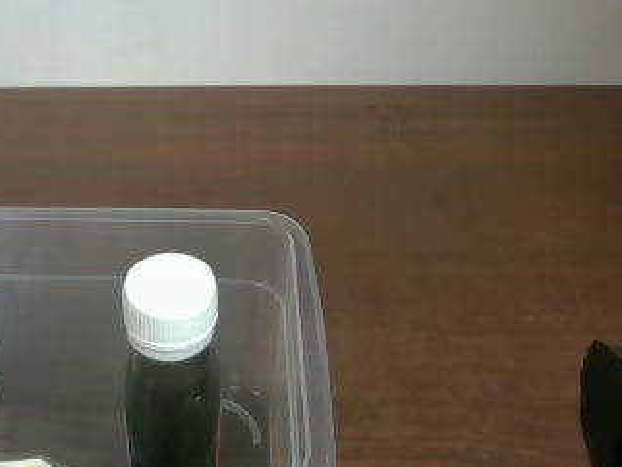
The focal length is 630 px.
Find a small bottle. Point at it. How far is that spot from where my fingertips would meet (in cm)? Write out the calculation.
Where the fingertips would meet: pixel (228, 389), depth ≈ 9.5 cm
Small bottle: pixel (172, 402), depth ≈ 20.3 cm
Ahead = object depth − fingertip depth = 20.3 − 9.5 = 10.8 cm
Right of the fingertips ≈ -1.8 cm
Down from the fingertips ≈ 4.4 cm
Total distance = √(ahead² + right² + down²) = √(10.8² + (-1.8)² + 4.4²) = 11.8 cm
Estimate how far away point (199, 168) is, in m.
0.488
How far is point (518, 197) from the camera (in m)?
0.442
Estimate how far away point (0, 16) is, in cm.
61.0
